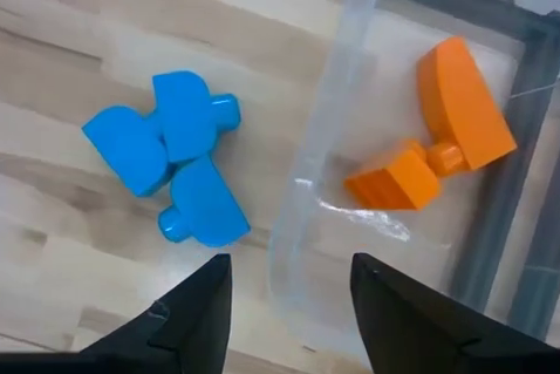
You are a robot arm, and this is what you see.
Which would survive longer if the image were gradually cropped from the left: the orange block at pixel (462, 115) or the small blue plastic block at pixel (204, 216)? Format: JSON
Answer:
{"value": "the orange block"}
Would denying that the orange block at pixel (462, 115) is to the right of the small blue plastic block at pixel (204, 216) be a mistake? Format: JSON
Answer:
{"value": "yes"}
